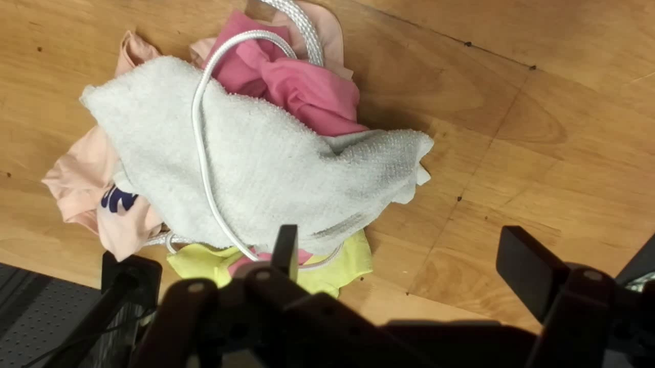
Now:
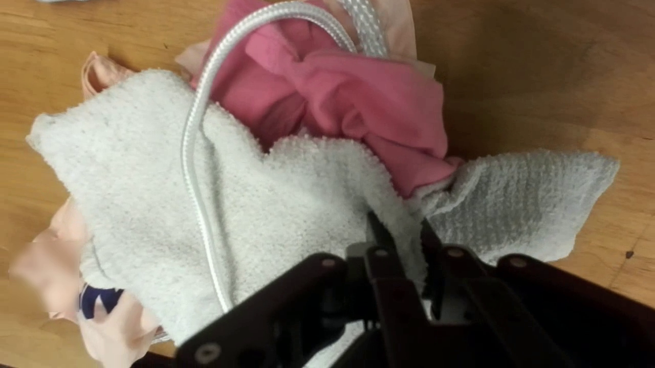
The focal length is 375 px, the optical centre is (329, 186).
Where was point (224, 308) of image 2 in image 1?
[214, 203]
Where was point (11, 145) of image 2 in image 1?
[45, 87]
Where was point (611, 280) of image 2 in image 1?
[449, 214]
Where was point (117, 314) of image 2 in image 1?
[134, 211]
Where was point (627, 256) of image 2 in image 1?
[458, 200]
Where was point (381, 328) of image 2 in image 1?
on the gripper
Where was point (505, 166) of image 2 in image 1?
[377, 133]
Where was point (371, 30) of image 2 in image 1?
[314, 48]
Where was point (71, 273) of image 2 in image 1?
[93, 185]
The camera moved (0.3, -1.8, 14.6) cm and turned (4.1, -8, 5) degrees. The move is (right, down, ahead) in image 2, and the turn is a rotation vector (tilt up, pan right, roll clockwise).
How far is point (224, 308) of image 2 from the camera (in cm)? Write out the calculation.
In image 1: (214, 203)
Lens distortion: small
Corrected for the turn = (214, 203) rotated by (-4.1, 8, -5) degrees = (272, 237)
Disparity in y = 237 − 308 = -71 px
Pixels from centre = 237 − 186 = 51 px
Depth = (focal length × move down − pixels from centre × move ahead) ÷ disparity = (375 × (-1.8) − 51 × 14.6) ÷ (-71) = (-675 − 744.6) ÷ (-71) = -1419.6 ÷ (-71) = 20.0 cm
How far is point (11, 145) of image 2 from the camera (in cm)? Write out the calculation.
In image 1: (45, 87)
Lens distortion: small
Corrected for the turn = (45, 87) rotated by (-4.1, 8, -5) degrees = (117, 143)
Disparity in x = 117 − 11 = 106 px
Pixels from centre = 117 − 329 = -212 px
Depth = (focal length × move right − pixels from centre × move ahead) ÷ disparity = (375 × 0.3 − (-212) × 14.6) ÷ 106 = (112.5 − (-3095.2)) ÷ 106 = 3207.7 ÷ 106 = 30.3 cm
